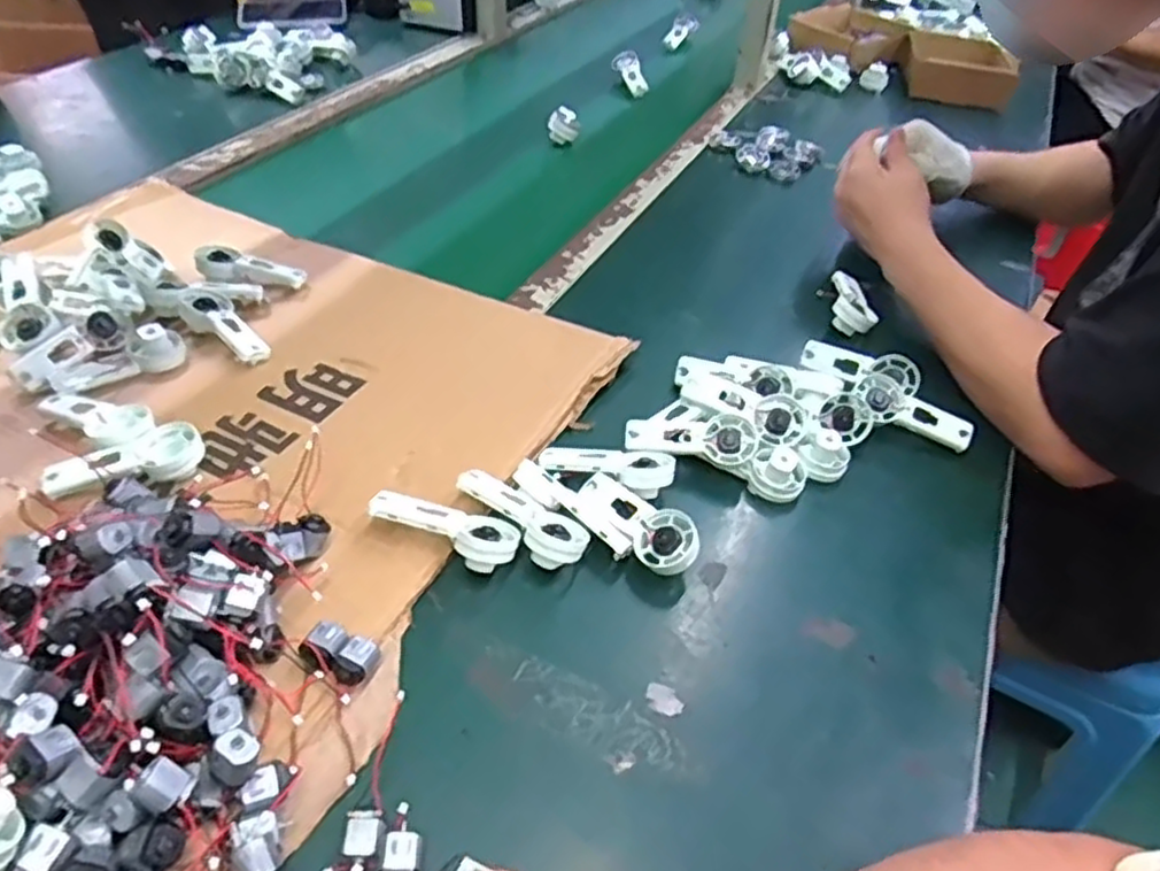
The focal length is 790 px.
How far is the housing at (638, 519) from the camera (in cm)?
51.7
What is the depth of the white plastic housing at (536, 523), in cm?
51.0
